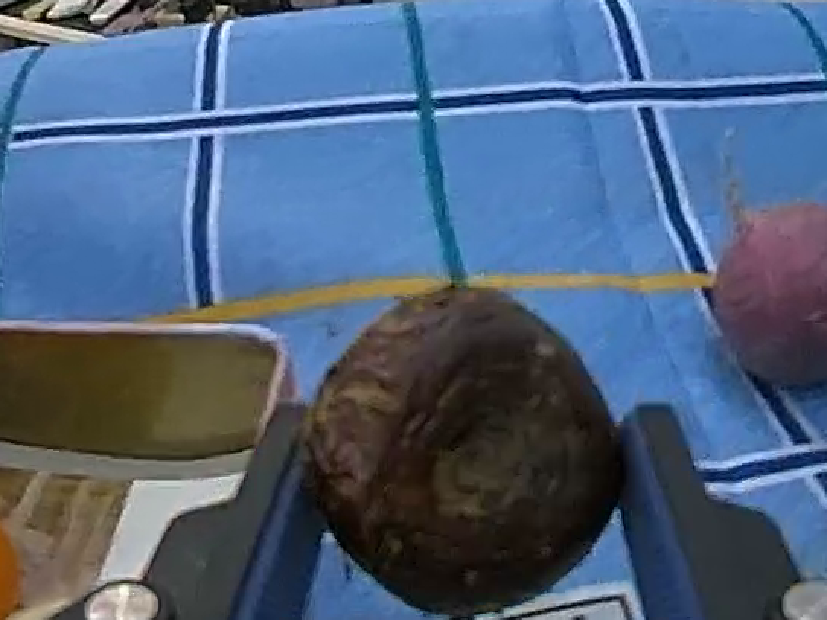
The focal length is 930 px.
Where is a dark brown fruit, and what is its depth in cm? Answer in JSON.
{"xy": [465, 451], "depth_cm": 10.2}
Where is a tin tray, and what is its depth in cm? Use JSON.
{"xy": [43, 375], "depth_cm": 21.3}
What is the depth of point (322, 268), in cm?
28.1
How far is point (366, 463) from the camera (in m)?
0.100
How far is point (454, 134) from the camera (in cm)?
32.0
